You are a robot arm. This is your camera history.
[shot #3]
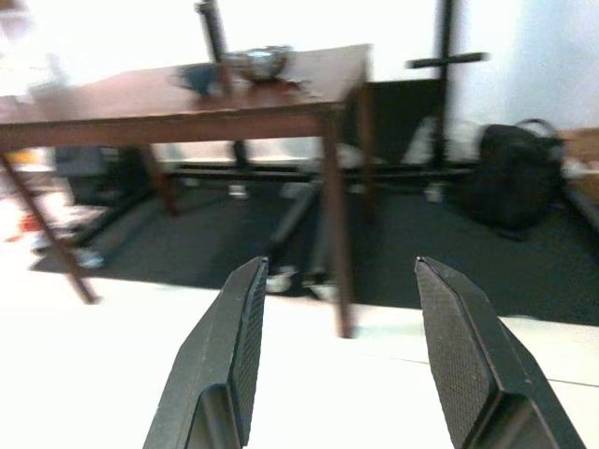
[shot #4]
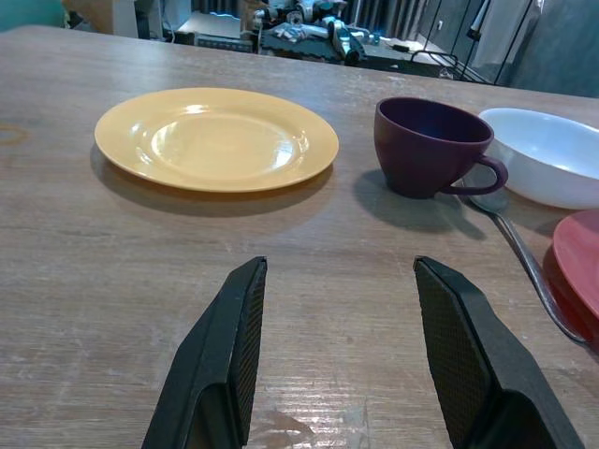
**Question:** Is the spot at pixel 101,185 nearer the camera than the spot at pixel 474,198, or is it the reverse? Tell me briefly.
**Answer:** The spot at pixel 101,185, I think.

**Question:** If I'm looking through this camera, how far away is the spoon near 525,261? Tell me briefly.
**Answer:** The spoon near 525,261 sits about 27.2 centimetres away.

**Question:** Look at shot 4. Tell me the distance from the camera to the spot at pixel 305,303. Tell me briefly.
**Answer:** Somewhere near 21.4 centimetres.

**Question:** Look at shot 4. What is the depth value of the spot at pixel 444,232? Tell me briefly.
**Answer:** Depth: 29.0 centimetres.

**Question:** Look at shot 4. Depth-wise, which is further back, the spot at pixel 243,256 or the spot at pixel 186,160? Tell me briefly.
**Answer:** I'd go with the spot at pixel 186,160.

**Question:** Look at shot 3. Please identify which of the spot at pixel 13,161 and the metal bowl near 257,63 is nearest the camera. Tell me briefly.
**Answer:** It's the metal bowl near 257,63.

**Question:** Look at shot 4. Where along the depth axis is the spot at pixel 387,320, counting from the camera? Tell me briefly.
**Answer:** Its depth is about 21.1 centimetres.

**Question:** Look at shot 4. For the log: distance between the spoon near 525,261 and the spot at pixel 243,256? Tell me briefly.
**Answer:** About 20.1 centimetres.

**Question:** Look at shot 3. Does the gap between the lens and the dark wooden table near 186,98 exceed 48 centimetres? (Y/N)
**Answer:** Y.

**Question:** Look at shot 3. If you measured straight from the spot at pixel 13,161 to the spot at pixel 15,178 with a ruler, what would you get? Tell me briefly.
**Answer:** About 4.6 centimetres, straight-line.

